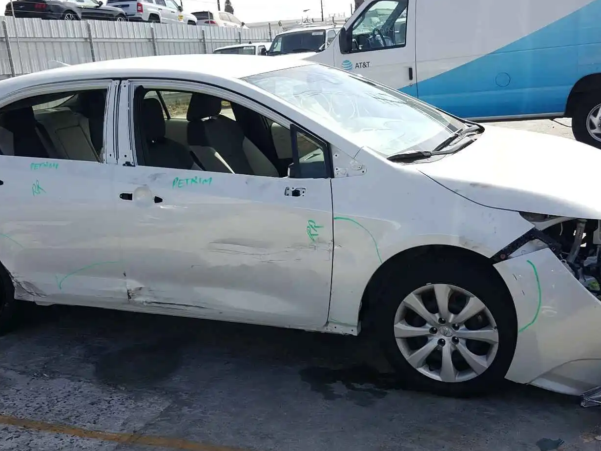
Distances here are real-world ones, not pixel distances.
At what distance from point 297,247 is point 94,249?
1.28m

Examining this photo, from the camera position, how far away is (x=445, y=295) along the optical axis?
3644 mm

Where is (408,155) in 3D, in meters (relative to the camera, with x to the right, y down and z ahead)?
(0.55, -0.36, 3.85)

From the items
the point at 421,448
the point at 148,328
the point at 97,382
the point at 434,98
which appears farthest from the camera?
the point at 434,98

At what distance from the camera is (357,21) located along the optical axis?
10300mm

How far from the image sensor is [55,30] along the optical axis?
21.6 metres

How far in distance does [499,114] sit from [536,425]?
22.7 feet

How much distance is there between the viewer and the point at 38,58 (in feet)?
68.9

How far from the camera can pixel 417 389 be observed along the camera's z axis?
12.7ft

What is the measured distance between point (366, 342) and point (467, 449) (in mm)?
1311

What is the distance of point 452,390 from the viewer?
12.4 feet

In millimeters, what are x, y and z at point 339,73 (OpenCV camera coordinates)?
(258, -1004, 4976)

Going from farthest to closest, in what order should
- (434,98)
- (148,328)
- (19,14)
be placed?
(19,14), (434,98), (148,328)

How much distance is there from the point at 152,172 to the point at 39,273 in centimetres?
106

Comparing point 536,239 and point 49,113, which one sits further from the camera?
point 49,113

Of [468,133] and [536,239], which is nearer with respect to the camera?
[536,239]

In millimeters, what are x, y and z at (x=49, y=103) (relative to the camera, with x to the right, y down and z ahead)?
(-1568, -761, 4698)

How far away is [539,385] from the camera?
11.8 feet

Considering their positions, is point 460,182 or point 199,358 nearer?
point 460,182

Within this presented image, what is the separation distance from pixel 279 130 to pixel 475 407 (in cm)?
192

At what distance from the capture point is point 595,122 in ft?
31.0

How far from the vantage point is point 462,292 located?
11.9 feet

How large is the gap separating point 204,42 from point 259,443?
92.8ft
